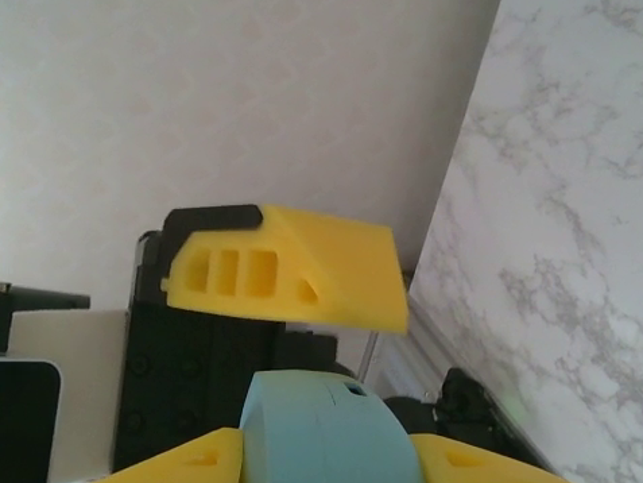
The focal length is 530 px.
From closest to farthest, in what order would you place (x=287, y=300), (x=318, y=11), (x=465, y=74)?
(x=287, y=300), (x=318, y=11), (x=465, y=74)

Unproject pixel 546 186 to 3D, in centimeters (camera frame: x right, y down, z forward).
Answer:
(21.7, -5.2, 50.3)

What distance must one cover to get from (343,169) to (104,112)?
0.29 m

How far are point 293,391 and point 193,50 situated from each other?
1.875 feet

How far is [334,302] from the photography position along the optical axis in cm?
10.1

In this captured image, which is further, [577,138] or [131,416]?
[577,138]

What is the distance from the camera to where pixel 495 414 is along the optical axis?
1.733ft

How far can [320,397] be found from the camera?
0.279 ft

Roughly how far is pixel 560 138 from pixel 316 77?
0.962ft

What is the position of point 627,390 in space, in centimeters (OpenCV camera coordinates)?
(23.6, 11.5, 39.7)

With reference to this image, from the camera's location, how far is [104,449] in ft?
0.51

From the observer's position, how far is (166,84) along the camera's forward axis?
23.40 inches

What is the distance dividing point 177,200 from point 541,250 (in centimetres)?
42.0

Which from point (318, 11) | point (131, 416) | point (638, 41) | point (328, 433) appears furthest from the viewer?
point (318, 11)

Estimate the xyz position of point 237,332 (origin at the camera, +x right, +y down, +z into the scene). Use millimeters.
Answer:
(-26, 29, 165)

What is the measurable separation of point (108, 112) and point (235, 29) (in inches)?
6.64

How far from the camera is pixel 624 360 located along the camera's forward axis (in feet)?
1.32

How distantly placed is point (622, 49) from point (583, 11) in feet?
0.23

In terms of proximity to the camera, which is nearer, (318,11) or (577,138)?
(577,138)

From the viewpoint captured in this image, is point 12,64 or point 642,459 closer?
point 642,459

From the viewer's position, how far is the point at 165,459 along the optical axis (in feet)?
0.26

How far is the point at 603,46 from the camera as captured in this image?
0.45m

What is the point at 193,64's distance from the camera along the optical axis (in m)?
0.59
